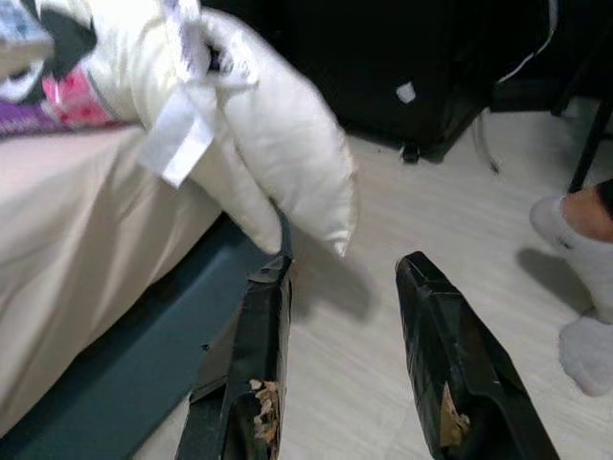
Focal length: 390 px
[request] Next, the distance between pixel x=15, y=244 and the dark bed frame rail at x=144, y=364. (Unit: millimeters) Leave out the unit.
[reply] 244
